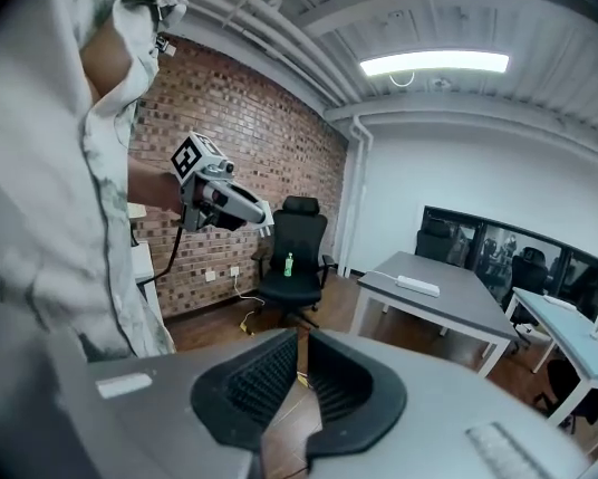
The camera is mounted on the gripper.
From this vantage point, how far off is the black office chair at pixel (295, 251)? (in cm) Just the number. 142.6
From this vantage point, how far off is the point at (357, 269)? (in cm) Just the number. 245.1
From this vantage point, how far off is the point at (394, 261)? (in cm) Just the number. 115.5
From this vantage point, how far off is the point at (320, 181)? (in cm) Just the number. 213.0
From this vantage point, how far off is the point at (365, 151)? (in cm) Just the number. 216.6
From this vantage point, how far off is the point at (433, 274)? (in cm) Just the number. 94.5
